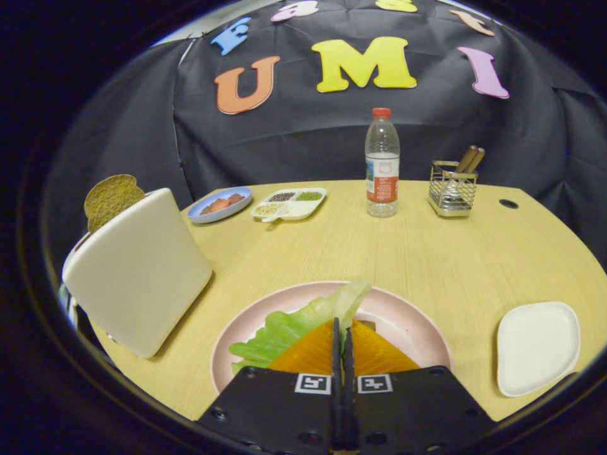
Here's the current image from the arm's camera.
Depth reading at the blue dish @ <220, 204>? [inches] about 21.4 inches
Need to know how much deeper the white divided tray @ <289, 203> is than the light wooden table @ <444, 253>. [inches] about 8.9 inches
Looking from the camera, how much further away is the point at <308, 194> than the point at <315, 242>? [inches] about 7.1 inches
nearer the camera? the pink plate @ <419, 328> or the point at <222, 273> the pink plate @ <419, 328>
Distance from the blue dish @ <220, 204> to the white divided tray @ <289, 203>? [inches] about 8.6 inches
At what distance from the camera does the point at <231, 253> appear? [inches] about 13.9 inches
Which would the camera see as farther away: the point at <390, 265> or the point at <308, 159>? the point at <308, 159>
